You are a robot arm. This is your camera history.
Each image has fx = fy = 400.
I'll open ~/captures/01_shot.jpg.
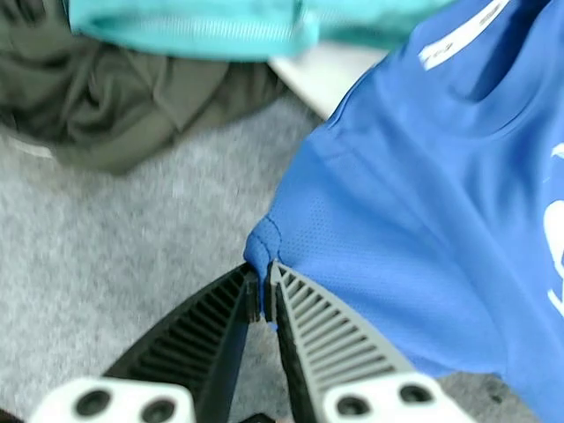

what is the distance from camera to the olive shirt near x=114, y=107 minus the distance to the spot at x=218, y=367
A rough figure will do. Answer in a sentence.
It's 16 centimeters farther away.
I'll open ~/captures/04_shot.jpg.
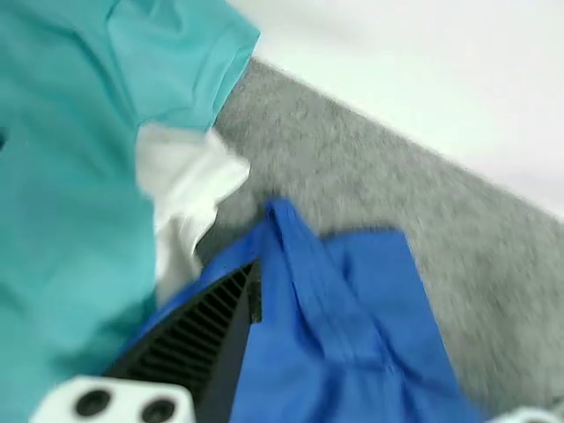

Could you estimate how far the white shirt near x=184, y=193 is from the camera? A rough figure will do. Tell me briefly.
Somewhere near 22 centimeters.
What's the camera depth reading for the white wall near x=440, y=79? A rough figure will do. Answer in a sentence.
I'd estimate 27 centimeters.
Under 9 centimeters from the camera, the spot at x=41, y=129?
no
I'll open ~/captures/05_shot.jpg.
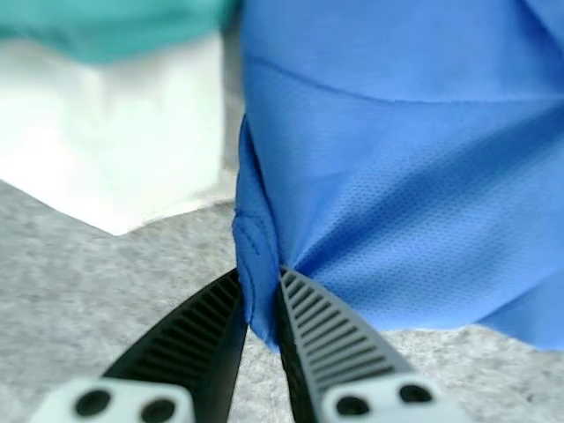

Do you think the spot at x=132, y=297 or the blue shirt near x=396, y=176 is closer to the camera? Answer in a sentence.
The closer one is the blue shirt near x=396, y=176.
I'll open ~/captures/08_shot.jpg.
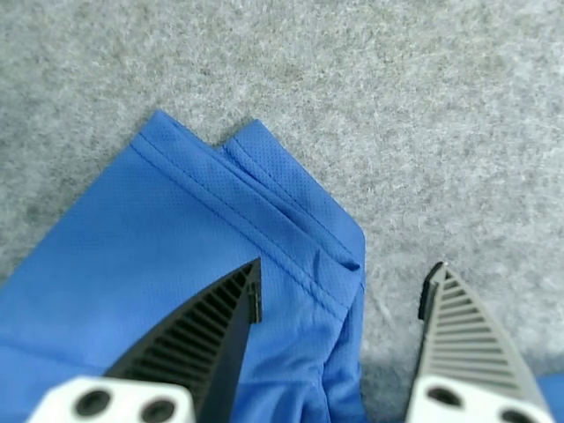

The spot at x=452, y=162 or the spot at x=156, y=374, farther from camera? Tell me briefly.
The spot at x=452, y=162.
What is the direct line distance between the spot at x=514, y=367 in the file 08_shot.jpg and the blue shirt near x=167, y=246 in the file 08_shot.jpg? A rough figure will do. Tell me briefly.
approx 13 centimeters
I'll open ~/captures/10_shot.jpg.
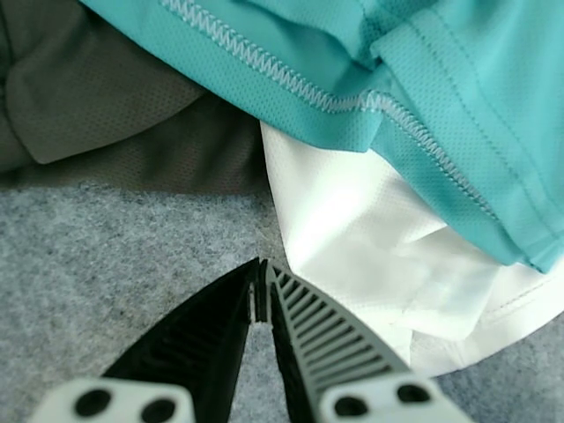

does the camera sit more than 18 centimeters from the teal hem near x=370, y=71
no
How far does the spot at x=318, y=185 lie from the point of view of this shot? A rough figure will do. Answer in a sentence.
That's 12 centimeters.
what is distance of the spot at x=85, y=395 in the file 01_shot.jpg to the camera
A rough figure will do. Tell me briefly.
About 7 centimeters.
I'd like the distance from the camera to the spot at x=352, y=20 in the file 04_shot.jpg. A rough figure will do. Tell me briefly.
About 25 centimeters from the camera.
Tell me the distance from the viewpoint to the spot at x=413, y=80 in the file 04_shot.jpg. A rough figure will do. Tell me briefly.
About 27 centimeters from the camera.
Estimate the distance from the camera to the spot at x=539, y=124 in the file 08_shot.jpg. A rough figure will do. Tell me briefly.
About 17 centimeters.
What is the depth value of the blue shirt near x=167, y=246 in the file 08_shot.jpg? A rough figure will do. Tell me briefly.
Somewhere near 17 centimeters.
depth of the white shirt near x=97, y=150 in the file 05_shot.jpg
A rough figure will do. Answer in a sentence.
It's about 12 centimeters away.
